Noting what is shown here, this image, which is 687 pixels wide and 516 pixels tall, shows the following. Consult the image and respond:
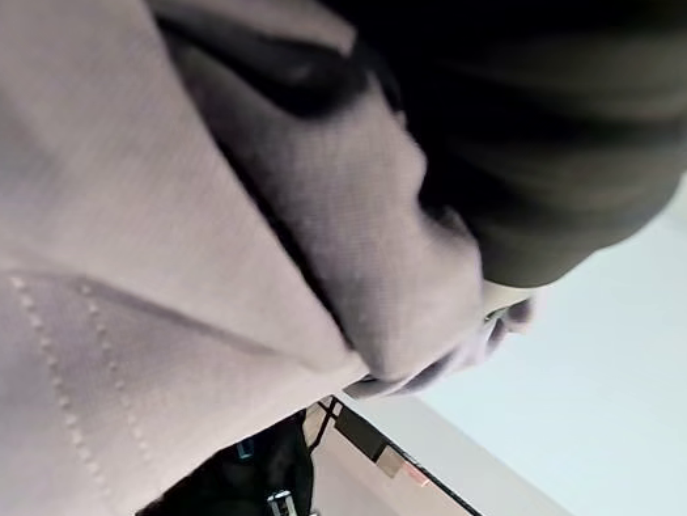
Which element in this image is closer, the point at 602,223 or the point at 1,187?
the point at 1,187

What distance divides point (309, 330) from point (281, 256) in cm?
1.3

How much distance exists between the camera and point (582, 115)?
0.06m

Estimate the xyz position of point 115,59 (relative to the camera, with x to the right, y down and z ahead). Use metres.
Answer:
(-0.025, -0.021, 0.046)

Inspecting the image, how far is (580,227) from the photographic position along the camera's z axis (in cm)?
6.7

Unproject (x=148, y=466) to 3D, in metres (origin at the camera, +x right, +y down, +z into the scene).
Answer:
(-0.031, 0.033, 0.063)

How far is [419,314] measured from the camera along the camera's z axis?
0.07 metres

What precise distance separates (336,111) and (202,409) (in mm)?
49

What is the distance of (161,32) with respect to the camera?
5.1cm

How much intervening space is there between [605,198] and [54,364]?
0.08 meters

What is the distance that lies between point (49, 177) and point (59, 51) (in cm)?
1.3

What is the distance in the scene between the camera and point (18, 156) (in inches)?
1.74

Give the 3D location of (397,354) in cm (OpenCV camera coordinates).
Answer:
(0.9, 1.7, 7.0)

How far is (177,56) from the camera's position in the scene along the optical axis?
0.05 m

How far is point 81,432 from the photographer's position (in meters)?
0.06

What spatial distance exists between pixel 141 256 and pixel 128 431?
2.8cm

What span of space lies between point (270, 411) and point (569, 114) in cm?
6.6

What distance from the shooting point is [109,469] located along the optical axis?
60 millimetres

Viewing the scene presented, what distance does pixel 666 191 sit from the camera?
66mm
